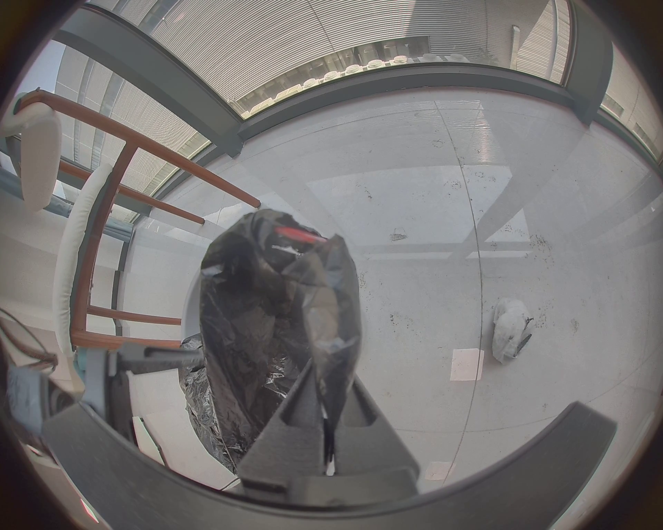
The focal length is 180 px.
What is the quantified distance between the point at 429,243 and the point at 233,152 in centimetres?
84.9

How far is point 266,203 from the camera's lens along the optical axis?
20.49 inches

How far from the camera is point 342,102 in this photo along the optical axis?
1.650 feet

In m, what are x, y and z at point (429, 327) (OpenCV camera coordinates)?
(0.181, 0.115, 0.297)

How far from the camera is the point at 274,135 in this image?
60.2 cm

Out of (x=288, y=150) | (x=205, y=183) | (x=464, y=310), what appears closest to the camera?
(x=464, y=310)

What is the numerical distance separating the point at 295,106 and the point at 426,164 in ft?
1.77

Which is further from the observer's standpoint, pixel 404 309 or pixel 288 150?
pixel 288 150

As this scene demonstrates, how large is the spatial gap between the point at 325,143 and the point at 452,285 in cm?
51.9

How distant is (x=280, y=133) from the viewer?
1.931ft

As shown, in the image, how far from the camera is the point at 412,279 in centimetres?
32.7

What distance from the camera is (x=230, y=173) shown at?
660 mm

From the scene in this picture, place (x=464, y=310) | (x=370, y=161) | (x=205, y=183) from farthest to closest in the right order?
(x=205, y=183) → (x=370, y=161) → (x=464, y=310)

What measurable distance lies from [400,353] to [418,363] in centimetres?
3.9

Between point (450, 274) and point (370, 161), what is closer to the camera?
point (450, 274)

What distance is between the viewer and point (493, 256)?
27.3 centimetres

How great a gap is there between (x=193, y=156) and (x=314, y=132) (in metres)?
0.87

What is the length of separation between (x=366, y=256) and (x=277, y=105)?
0.73 m

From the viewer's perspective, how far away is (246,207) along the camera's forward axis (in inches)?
21.77

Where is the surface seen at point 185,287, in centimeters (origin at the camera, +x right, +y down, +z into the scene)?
(-62.9, 9.3, 62.9)

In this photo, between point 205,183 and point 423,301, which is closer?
point 423,301

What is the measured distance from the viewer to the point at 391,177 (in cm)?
38.3

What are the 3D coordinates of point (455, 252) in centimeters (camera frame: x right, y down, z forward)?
(23.9, -2.6, 30.4)
